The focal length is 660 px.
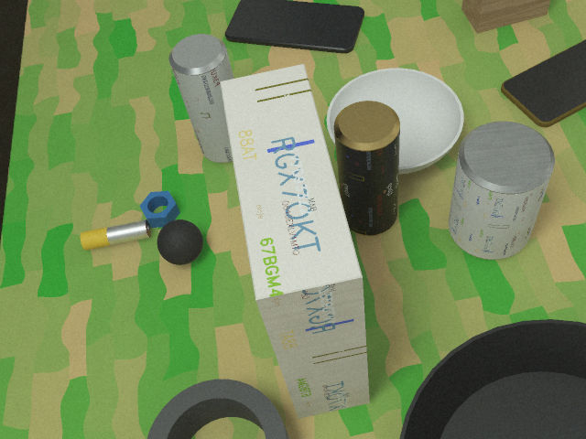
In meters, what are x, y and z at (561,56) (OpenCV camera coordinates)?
(0.290, -0.176, 0.711)

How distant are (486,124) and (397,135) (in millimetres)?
79

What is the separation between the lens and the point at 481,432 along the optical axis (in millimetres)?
509

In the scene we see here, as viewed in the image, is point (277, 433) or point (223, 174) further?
point (223, 174)

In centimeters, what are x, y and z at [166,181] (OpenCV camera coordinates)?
(-13.3, -4.0, 68.8)

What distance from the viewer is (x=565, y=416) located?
1.667 ft

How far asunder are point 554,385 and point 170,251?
13.52 inches

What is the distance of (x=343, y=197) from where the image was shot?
23.19 inches

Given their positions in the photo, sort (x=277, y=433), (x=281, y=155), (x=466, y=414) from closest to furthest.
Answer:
(x=281, y=155)
(x=277, y=433)
(x=466, y=414)

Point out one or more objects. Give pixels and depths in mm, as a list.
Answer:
- bowl (415,108): 694 mm
- can (368,165): 530 mm
- ball (179,241): 597 mm

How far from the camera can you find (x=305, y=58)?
76.7 centimetres

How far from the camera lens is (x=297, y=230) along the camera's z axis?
1.240ft

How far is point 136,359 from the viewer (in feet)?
1.904

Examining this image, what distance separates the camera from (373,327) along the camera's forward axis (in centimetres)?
57.1

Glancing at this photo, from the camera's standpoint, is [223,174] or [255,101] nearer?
[255,101]

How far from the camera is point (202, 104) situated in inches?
24.23

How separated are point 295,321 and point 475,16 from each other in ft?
1.657

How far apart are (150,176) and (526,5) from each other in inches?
18.07
